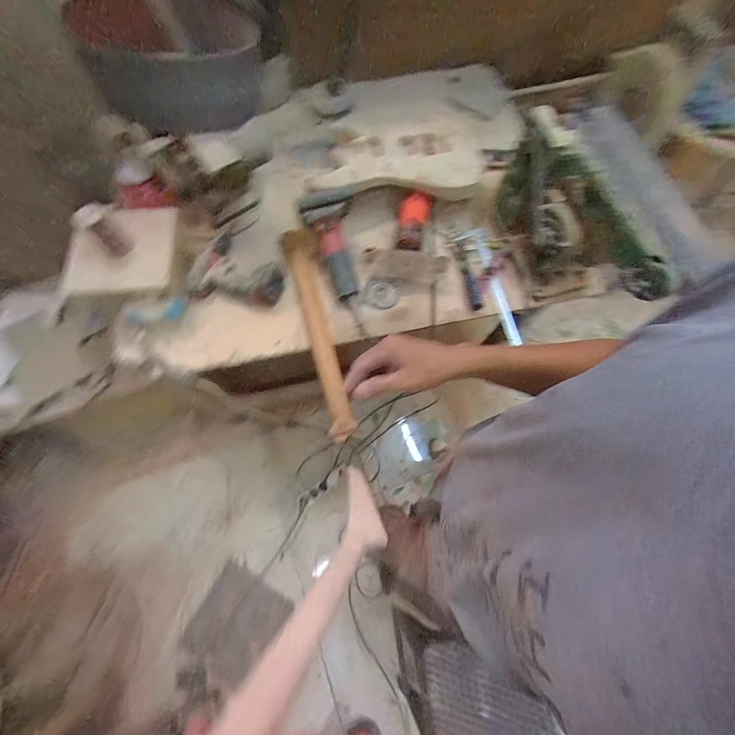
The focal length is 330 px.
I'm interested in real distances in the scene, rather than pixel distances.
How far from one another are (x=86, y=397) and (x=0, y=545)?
529 millimetres

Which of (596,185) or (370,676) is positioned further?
(370,676)

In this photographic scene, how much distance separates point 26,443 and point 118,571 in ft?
1.884

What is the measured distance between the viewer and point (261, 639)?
1.169 m

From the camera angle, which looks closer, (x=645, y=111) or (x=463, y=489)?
(x=463, y=489)

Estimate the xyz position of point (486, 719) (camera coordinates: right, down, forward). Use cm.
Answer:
(26.2, 77.2, 71.7)

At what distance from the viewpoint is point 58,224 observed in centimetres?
99.9

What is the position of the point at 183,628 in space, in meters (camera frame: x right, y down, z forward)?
(-0.644, 0.911, 1.141)

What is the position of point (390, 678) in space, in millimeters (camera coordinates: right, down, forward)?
(78, 1060, 1113)

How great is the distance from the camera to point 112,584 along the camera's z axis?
1.206m

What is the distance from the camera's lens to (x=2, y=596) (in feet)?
3.352

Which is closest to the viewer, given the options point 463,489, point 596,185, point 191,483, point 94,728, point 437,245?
point 463,489

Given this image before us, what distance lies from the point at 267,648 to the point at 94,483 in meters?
0.901

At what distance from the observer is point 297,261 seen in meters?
0.772

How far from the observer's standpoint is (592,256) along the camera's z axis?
2.173 feet

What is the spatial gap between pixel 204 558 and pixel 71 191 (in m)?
1.294

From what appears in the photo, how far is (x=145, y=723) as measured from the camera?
39.79 inches

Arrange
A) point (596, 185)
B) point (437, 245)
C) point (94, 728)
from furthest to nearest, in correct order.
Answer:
point (94, 728), point (437, 245), point (596, 185)

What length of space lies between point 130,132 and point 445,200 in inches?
32.13

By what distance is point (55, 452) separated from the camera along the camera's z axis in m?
1.211

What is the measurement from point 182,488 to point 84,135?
122.9 cm

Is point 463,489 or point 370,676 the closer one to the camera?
point 463,489

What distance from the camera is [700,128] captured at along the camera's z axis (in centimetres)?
112.5
